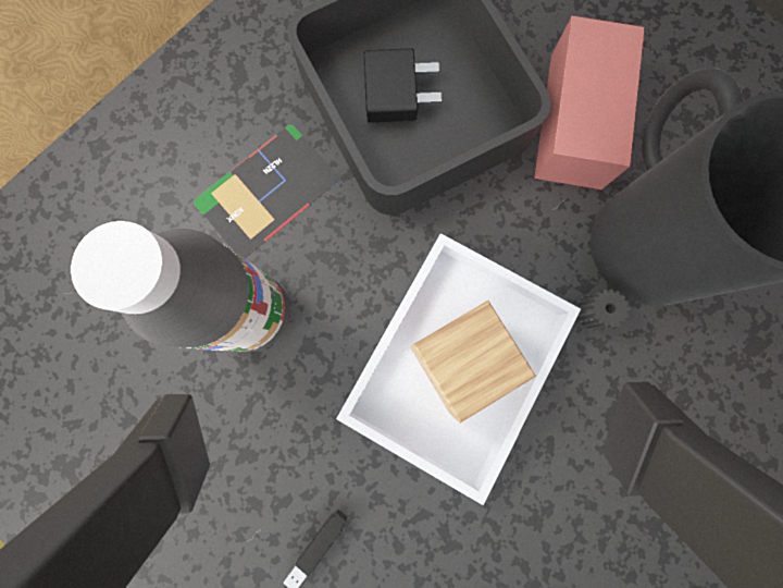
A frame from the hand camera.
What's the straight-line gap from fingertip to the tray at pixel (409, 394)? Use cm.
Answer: 15.9 cm
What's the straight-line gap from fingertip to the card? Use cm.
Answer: 22.6 cm
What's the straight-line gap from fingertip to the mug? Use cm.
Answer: 17.0 cm
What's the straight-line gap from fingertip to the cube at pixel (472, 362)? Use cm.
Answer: 11.9 cm
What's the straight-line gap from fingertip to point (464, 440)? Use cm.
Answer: 16.7 cm
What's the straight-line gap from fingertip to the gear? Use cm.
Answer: 18.9 cm
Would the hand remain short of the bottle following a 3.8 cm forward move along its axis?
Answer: Yep
